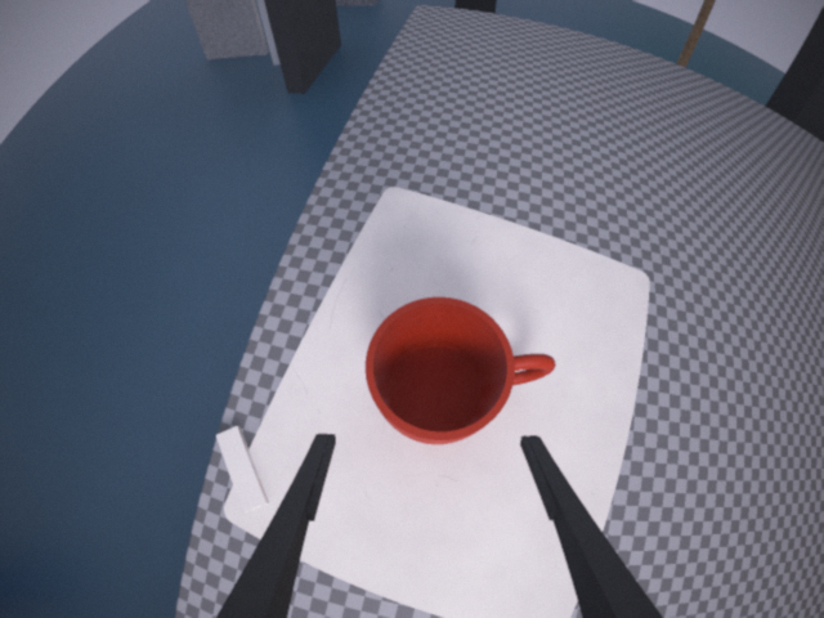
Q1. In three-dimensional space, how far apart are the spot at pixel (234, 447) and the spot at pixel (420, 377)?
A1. 6.1 inches

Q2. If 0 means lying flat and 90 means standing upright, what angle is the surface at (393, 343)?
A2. 87°

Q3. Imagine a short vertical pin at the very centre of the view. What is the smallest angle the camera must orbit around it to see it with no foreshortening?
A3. 65°

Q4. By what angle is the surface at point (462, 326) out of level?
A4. 87°

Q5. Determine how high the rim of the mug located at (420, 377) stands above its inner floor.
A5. 2.7 inches

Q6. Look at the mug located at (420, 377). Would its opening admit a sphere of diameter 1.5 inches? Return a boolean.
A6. true

